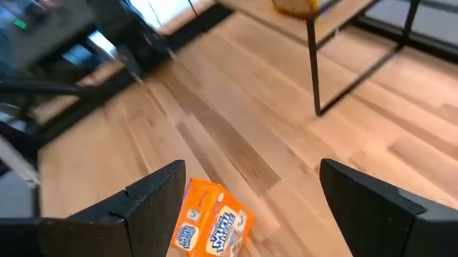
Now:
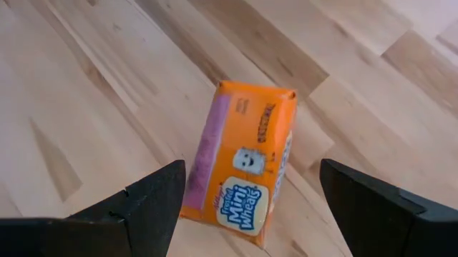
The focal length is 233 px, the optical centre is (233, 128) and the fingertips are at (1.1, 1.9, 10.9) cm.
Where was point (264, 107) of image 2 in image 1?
[203, 191]
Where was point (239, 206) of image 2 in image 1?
[185, 236]
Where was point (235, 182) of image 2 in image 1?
[186, 224]
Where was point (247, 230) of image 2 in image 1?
[186, 249]
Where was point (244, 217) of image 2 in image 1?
[186, 241]
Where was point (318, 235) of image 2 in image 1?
out of view
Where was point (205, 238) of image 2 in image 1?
out of view
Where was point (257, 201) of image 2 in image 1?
[193, 234]
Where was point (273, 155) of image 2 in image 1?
[204, 213]
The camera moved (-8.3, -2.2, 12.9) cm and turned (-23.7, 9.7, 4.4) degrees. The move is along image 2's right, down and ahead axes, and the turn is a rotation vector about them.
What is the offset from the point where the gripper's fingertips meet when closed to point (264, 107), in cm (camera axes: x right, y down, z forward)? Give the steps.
Same point in image 1: (203, 191)
Lens distortion: small
With the camera's turn undone = (203, 191) rotated by (23.7, -9.7, -4.4) degrees = (164, 97)
Shift in x = 164 - 264 = -100 px
Pixels from centre = 164 - 233 = -69 px
Depth = (focal length · move right - pixels from centre · move ahead) / shift = (233 · (-8.3) - (-69) · 12.9) / (-100) = (-1933.9 - (-890.1)) / (-100) = -1043.8 / (-100) = 10.4 cm
Right of the camera = (x - centre x) · depth / focal length = (264 - 233) · 10.4 / 233 = 1.4 cm
Down from the camera = (y - centre y) · depth / focal length = (107 - 128) · 10.4 / 233 = -0.9 cm
Offset = (right, down, depth) - fingertips = (1.4, -0.9, 10.4) - (1.1, 1.9, 10.9) = (0.3, -2.8, -0.5) cm
Is that point where the fingertips would close? no
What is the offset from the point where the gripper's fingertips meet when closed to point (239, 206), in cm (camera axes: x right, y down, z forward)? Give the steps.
Same point in image 1: (185, 236)
Lens distortion: small
With the camera's turn undone = (185, 236) rotated by (23.7, -9.7, -4.4) degrees = (153, 140)
Shift in x = 153 - 239 = -86 px
Pixels from centre = 153 - 233 = -80 px
Depth = (focal length · move right - pixels from centre · move ahead) / shift = (233 · (-8.3) - (-80) · 12.9) / (-86) = (-1933.9 - (-1032)) / (-86) = -901.9 / (-86) = 10.5 cm
Right of the camera = (x - centre x) · depth / focal length = (239 - 233) · 10.5 / 233 = 0.3 cm
Down from the camera = (y - centre y) · depth / focal length = (206 - 128) · 10.5 / 233 = 3.5 cm
Offset = (right, down, depth) - fingertips = (0.3, 3.5, 10.5) - (1.1, 1.9, 10.9) = (-0.8, 1.6, -0.4) cm
Is that point where the fingertips would close? maybe
